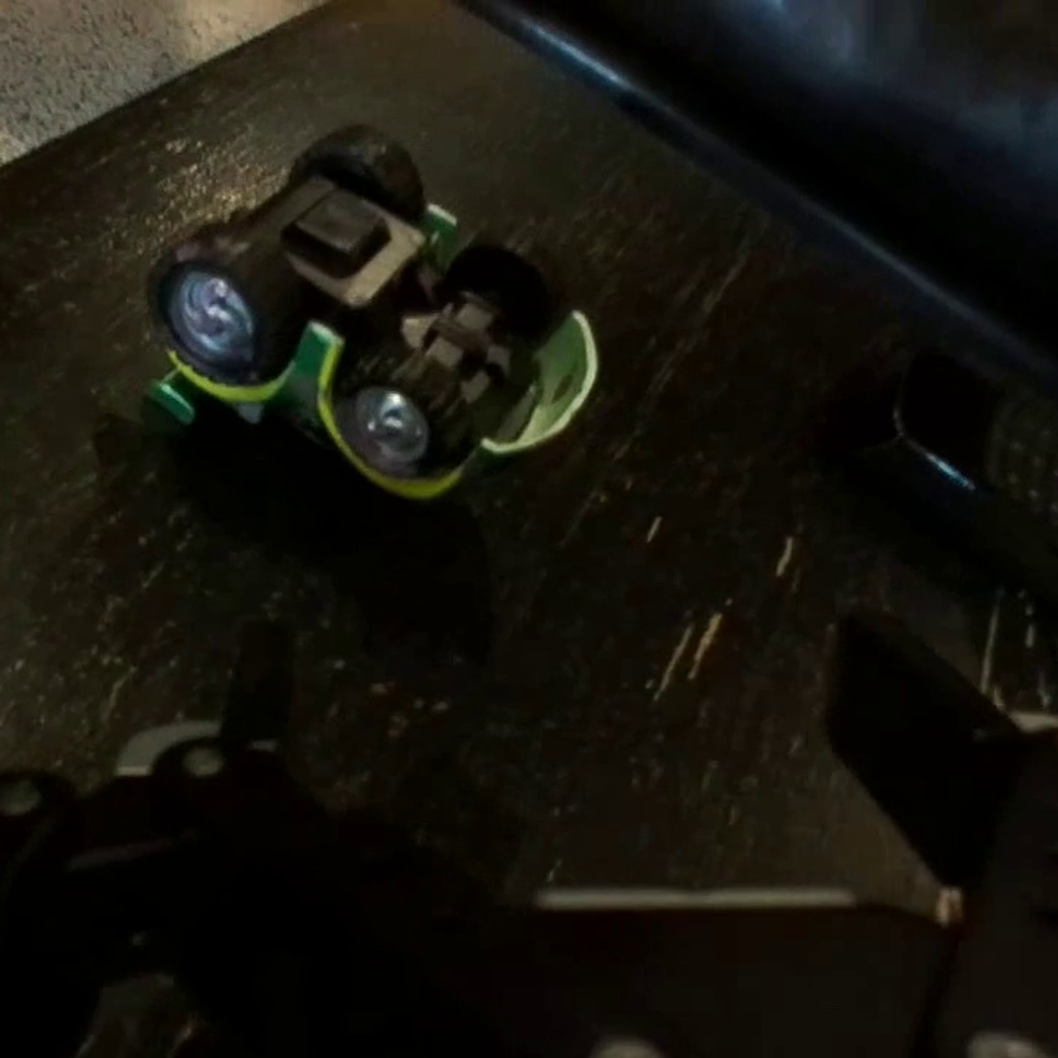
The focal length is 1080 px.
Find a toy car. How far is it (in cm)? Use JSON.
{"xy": [435, 338], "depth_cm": 20.6}
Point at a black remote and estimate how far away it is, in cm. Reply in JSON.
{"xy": [1052, 501], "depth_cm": 29.7}
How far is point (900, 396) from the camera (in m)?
0.306
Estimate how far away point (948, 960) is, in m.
0.078
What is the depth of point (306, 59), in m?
0.319
